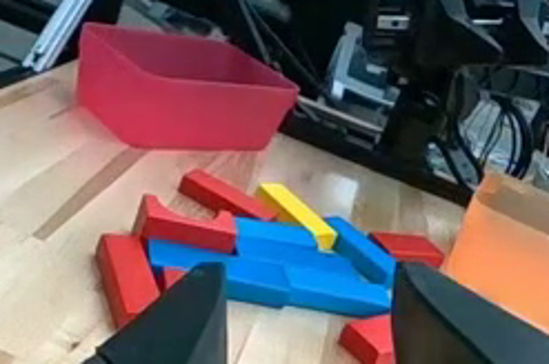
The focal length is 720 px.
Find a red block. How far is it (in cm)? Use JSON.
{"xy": [205, 189], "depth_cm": 53.9}
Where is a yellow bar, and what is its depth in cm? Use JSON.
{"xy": [274, 191], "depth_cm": 57.6}
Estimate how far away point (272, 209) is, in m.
0.563
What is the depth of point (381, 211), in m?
0.670
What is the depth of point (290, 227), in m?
0.521
